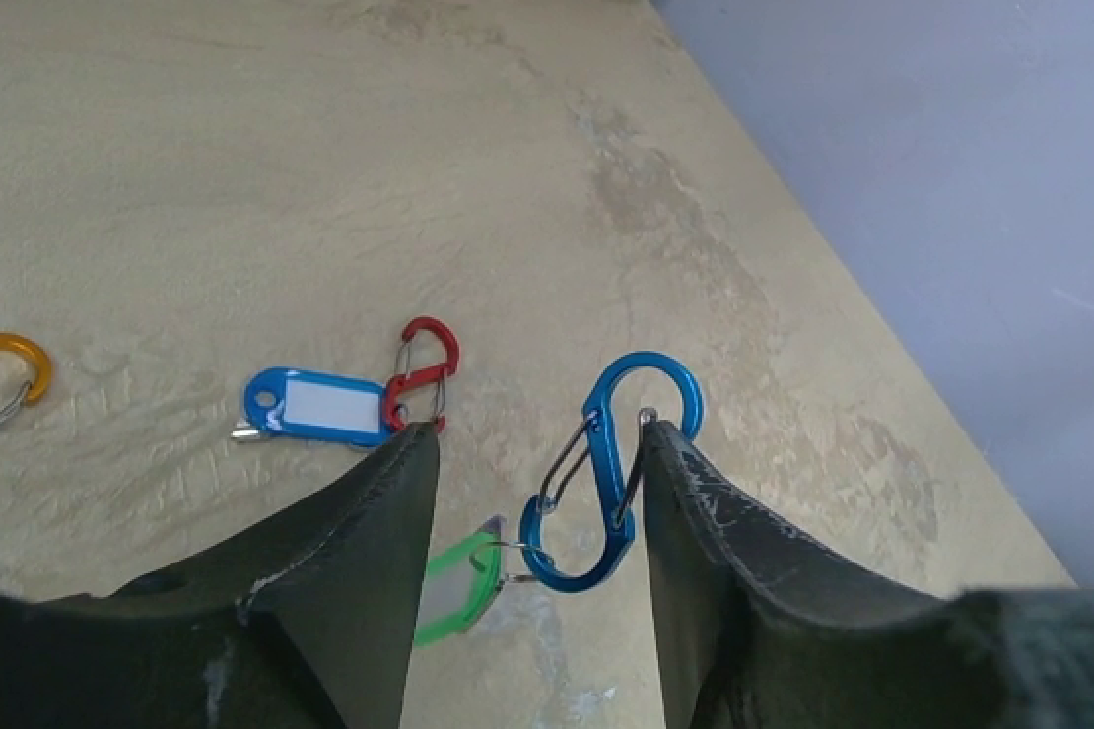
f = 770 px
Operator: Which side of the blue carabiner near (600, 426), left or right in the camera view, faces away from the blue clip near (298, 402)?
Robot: Right
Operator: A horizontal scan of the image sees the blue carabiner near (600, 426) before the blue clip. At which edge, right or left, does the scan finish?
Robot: Left
